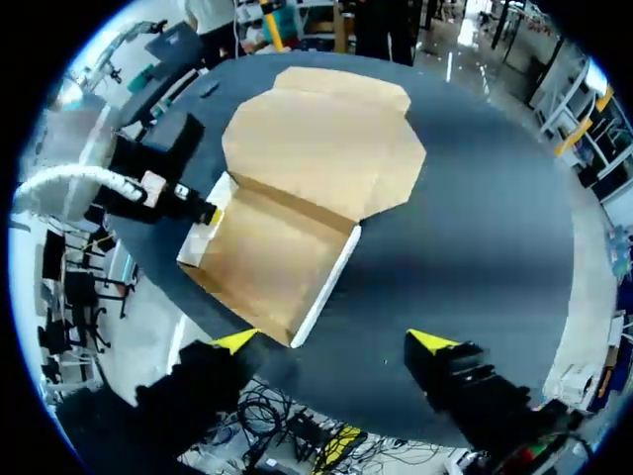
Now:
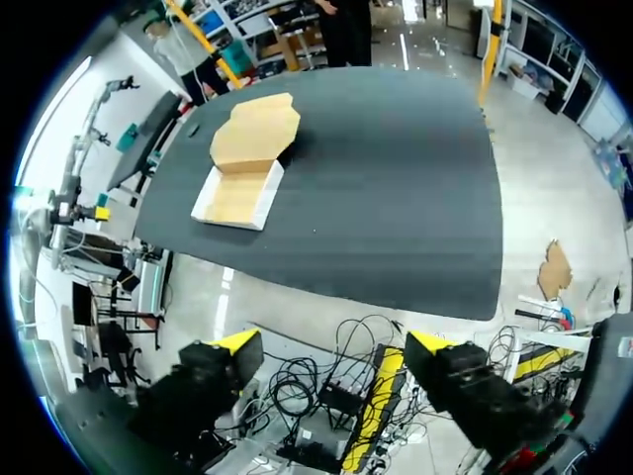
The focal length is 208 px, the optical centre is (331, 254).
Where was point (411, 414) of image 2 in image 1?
[373, 452]
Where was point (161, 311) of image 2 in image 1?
[133, 280]
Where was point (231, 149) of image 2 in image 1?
[266, 153]
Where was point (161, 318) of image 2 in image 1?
[132, 287]
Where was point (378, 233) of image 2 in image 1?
hidden
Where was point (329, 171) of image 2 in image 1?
[430, 269]
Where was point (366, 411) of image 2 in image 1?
[330, 443]
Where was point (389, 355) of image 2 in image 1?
hidden
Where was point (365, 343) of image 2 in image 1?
hidden
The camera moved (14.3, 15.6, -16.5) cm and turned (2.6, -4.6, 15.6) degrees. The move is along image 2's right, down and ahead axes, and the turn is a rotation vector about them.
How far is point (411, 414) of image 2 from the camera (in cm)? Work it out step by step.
Same point in image 1: (373, 452)
Lens distortion: too large to triangulate
Estimated depth ≈ 82.9 cm
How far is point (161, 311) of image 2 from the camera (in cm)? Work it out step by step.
Same point in image 1: (133, 280)
Lens distortion: too large to triangulate
Estimated depth ≈ 137.7 cm
